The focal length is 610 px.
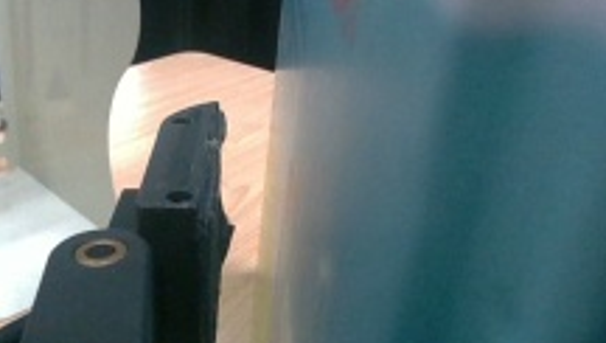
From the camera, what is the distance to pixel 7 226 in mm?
341

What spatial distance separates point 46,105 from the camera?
0.354 m

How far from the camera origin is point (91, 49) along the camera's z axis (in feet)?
1.011

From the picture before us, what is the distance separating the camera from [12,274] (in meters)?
0.305

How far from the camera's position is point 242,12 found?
5.314 feet

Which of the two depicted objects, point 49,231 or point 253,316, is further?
point 49,231

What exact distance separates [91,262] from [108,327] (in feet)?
0.044

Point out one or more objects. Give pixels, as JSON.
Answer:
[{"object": "blurred cover", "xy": [537, 167]}]

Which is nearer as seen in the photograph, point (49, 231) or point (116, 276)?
point (116, 276)

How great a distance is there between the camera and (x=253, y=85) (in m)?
0.603

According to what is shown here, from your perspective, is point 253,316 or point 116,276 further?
point 253,316

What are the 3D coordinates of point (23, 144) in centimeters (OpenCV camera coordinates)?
(-18.6, -1.7, 38.7)

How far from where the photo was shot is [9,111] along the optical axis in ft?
1.250

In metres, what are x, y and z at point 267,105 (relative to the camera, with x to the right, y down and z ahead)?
(-0.034, -0.061, 0.560)

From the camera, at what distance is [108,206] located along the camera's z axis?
13.33 inches

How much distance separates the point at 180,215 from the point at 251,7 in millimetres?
1598

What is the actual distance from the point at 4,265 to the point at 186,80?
32.8 centimetres

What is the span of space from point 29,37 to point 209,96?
0.759 ft
